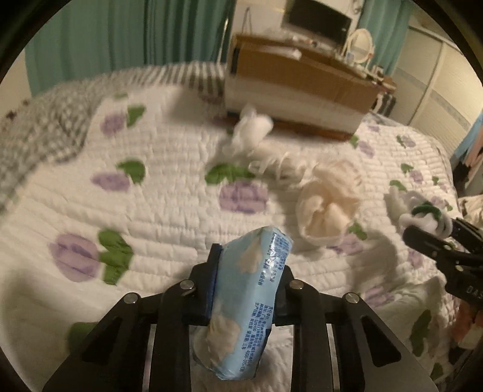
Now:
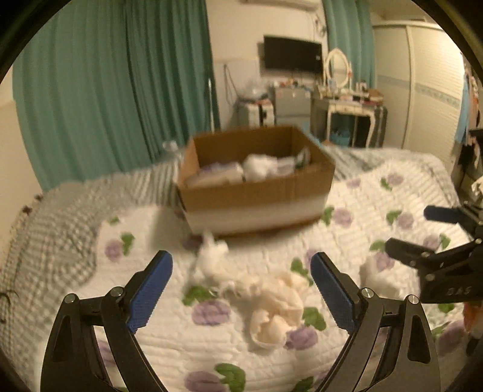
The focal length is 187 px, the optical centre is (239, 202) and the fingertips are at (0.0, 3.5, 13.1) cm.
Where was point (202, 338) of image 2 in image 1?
[234, 228]
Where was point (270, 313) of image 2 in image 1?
[325, 200]
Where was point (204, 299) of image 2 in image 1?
[235, 179]
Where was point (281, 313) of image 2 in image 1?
[337, 203]
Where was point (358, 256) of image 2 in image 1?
[381, 185]
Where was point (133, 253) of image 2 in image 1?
[141, 124]
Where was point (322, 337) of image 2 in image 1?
[367, 246]
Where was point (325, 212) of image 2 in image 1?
[353, 138]
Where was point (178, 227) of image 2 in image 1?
[202, 107]
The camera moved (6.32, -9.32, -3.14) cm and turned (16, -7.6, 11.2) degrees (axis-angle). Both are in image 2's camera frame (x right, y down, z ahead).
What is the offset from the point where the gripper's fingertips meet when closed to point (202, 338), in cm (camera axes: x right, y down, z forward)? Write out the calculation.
Same point in image 1: (234, 228)
Lens distortion: too large to triangulate
Estimated depth ≈ 16.6 cm
Right of the camera ≈ -4.1 cm
Down from the camera ≈ 15.3 cm
From the fingertips = (right, down, depth) - fingertips = (-4.1, 15.3, 16.6) - (0.0, 3.5, 13.1) = (-4.1, 11.8, 3.5) cm
If I closed now, would that point be between the fingertips? no
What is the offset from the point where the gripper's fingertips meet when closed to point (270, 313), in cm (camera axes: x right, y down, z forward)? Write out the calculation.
Same point in image 1: (325, 200)
Lens distortion: large, but it has little effect on this depth
Corrected for the turn = (325, 200) rotated by (-16, 7.6, -11.2) degrees = (363, 234)
Disparity in x = 363 - 270 = 93 px
Pixels from centre = 363 - 239 = 124 px
Depth = (focal length * move right - pixels from centre * move ahead) / disparity = (187 * 6.32 - 124 * (-3.14)) / 93 = (1181.84 - (-389.36)) / 93 = 1571.2 / 93 = 16.9 cm
Right of the camera ≈ 3.3 cm
Down from the camera ≈ 11.6 cm
From the fingertips = (right, down, depth) - fingertips = (3.3, 11.6, 16.9) - (0.0, 3.5, 13.1) = (3.3, 8.1, 3.8) cm
If I closed now, would that point be between the fingertips? no
